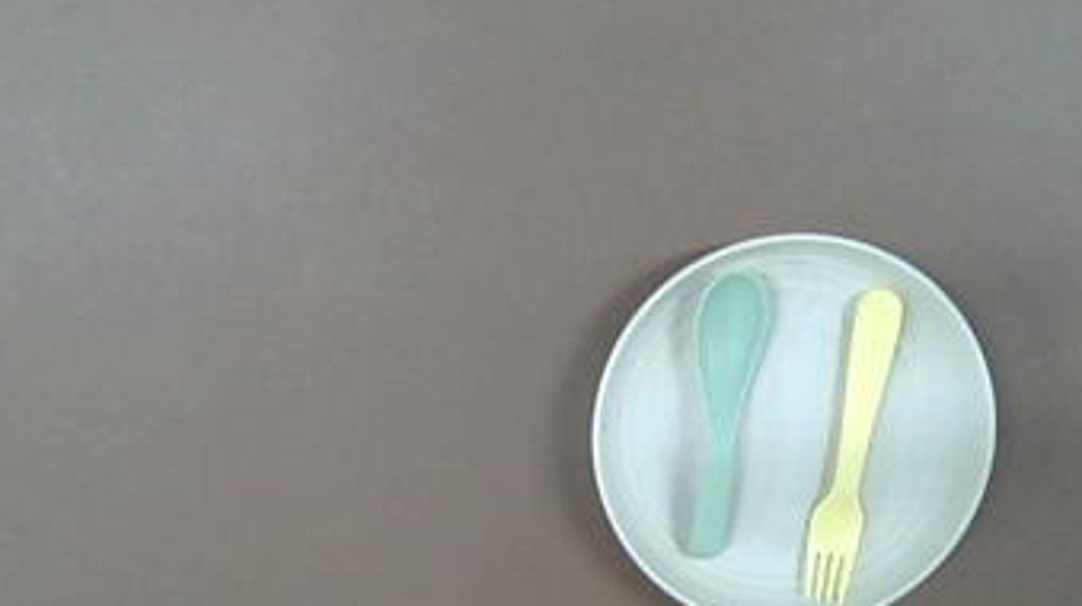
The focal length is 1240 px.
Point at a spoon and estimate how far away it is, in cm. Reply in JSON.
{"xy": [716, 416], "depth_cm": 62.1}
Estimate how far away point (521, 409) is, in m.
0.629
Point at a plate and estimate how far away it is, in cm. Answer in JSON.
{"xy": [789, 435], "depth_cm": 63.0}
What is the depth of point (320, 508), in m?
0.635
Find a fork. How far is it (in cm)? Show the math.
Location: (853, 435)
Opposite edges: (820, 602), (884, 289)
Size in pixels = √((884 - 820)² + (602 - 289)²) = 319 px
Real size ≈ 16.2 cm
Depth = focal length · real size / size in pixels = 1240 · 16.2 / 319 = 63.0 cm
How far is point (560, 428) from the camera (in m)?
0.630
